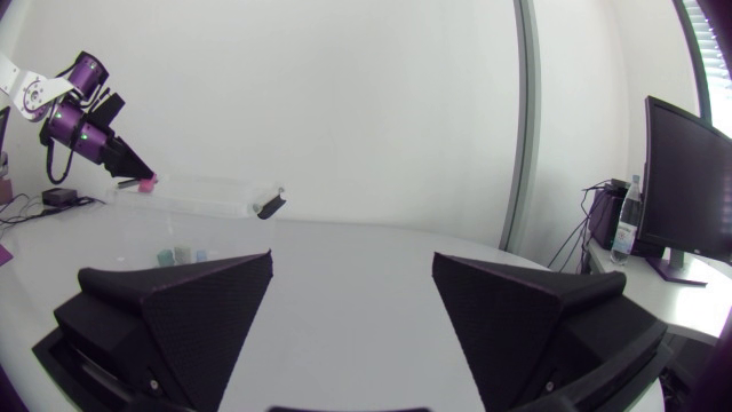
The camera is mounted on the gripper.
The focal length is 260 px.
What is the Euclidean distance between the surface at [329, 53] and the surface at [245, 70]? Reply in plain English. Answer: Between the surface at [329, 53] and the surface at [245, 70], the distance is 10.6 inches.
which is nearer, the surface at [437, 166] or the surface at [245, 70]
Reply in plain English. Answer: Checking the surface at [437, 166] against the surface at [245, 70], the one with less depth is the surface at [245, 70].
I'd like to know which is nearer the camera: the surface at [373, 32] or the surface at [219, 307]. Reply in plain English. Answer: Of the surface at [373, 32] and the surface at [219, 307], the one in front from the camera's view is the surface at [219, 307].
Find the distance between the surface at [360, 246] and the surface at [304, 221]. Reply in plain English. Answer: In the real scene, the surface at [360, 246] and the surface at [304, 221] are separated by 9.3 inches, point to point.
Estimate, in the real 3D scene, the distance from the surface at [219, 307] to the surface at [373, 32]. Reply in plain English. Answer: The distance from the surface at [219, 307] to the surface at [373, 32] is 33.4 inches.
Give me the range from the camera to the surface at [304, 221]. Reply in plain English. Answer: The distance from the camera to the surface at [304, 221] comes out to 31.2 inches.
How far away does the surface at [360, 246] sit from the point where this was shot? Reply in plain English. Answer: The surface at [360, 246] sits 25.0 inches from the camera.
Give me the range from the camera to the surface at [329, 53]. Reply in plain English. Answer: Along the camera's viewing axis, the surface at [329, 53] is 28.0 inches out.
